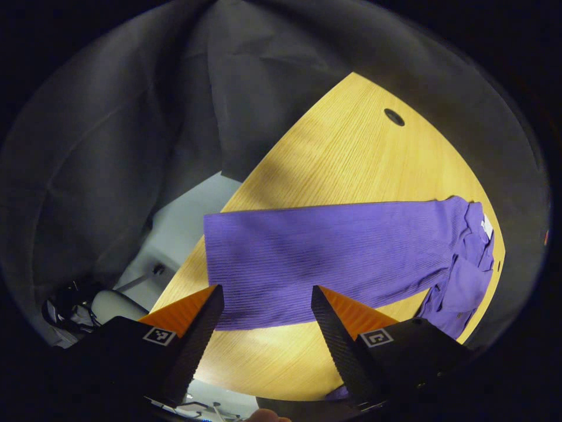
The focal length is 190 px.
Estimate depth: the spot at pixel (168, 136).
Around 20.4 inches
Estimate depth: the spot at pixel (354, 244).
Around 8.1 inches
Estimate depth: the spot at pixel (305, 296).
Around 7.0 inches
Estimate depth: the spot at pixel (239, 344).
Around 5.9 inches
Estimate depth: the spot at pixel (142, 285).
Around 26.3 inches
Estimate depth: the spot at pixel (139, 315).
Around 12.9 inches
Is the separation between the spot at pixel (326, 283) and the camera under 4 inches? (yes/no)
No
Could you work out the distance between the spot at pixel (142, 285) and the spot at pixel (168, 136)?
Around 31.1 inches
